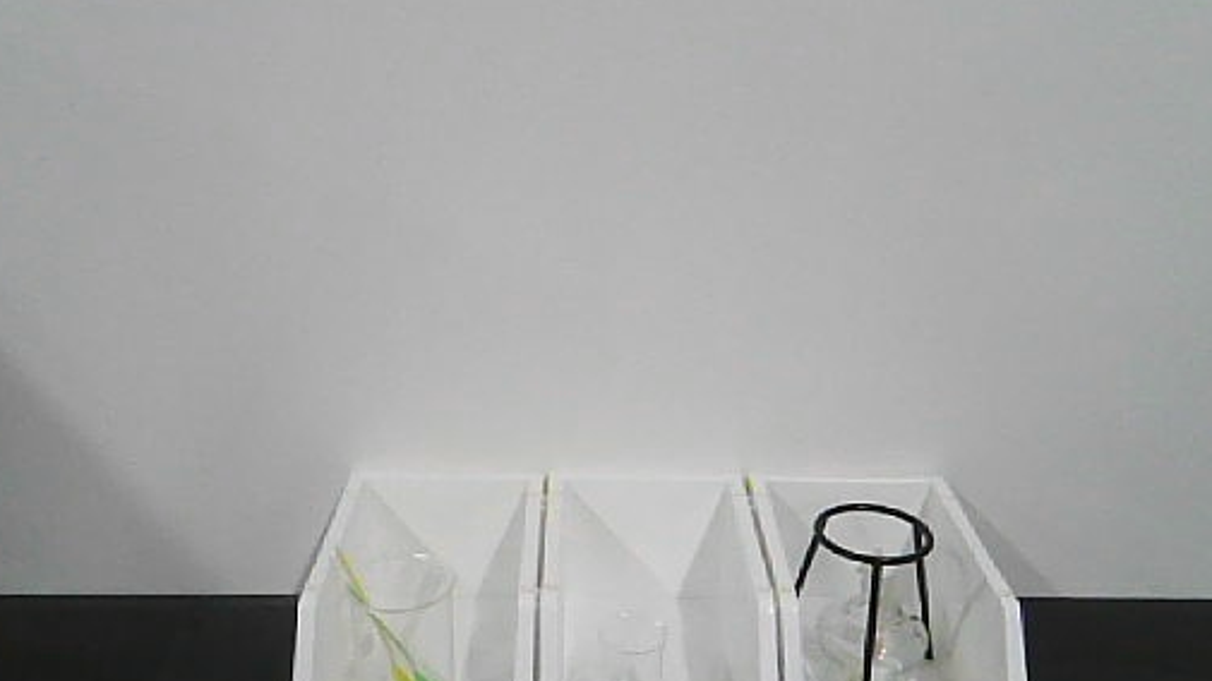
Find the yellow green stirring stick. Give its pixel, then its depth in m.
(406, 672), 0.864 m
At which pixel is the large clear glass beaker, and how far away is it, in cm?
(399, 605), 95.0 cm
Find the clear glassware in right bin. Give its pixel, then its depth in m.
(865, 636), 0.856 m
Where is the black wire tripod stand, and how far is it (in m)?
(817, 540), 0.929 m
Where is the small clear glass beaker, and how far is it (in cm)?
(630, 639), 90.5 cm
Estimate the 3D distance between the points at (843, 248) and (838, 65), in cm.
12.7
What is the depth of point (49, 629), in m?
0.951
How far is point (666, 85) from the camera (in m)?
0.816
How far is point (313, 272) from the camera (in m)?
0.868
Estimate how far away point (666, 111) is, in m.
0.824
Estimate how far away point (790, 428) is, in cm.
91.9
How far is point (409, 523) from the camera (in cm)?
94.4
